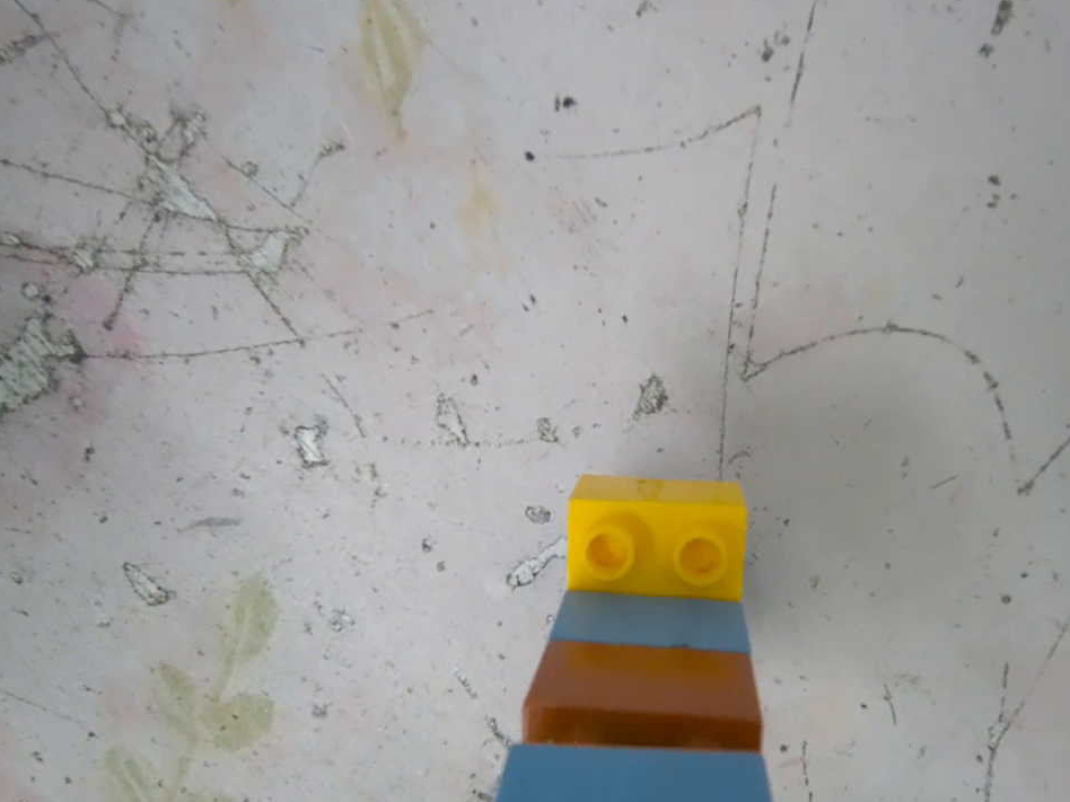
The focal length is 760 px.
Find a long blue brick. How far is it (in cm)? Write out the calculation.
Pixel: (602, 617)
Edge pixels: (558, 614), (746, 627)
Span in the image = √((746 - 558)² + (627 - 614)²) = 188 px
Physical span ≈ 3.1 cm
Depth = focal length × physical span / span in the image = 760 × 3.1 / 188 = 12.5 cm
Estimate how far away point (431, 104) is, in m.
0.177
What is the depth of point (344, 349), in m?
0.191
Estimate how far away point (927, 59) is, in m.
0.167
